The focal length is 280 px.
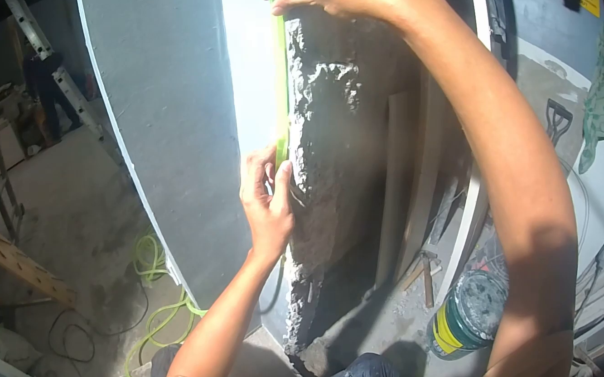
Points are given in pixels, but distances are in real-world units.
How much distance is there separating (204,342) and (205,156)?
0.304 meters

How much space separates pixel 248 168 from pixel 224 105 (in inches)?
5.05

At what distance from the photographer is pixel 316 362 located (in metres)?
0.963

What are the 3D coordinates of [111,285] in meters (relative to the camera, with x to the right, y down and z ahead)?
(-1.032, 0.510, 1.193)

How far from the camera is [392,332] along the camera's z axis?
1022 millimetres

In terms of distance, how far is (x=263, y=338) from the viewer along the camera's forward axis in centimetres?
94.5

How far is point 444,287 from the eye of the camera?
104.4 centimetres

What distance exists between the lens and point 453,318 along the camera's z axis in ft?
2.623

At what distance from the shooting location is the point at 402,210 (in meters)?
0.981

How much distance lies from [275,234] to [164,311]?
1.071m

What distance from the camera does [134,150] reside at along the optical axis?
0.349m

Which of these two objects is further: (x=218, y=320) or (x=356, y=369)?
(x=356, y=369)

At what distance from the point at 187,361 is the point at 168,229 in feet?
0.776

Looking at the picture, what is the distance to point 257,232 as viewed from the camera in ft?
1.293

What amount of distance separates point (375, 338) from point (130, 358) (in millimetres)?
1073

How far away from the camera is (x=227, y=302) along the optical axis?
0.374m

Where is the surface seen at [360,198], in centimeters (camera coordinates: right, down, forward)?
(20.3, 3.1, 95.7)

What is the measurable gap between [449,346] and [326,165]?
35.42 inches

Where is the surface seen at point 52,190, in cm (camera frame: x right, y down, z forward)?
(-199.5, -6.7, 158.4)
